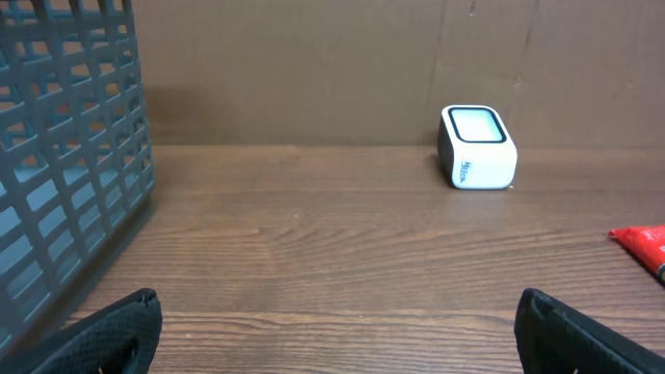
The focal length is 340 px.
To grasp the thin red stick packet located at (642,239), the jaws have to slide right.
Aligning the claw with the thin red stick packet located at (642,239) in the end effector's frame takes 32.6 cm right and 13.2 cm down.
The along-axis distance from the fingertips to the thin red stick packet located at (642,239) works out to 22.3 cm.
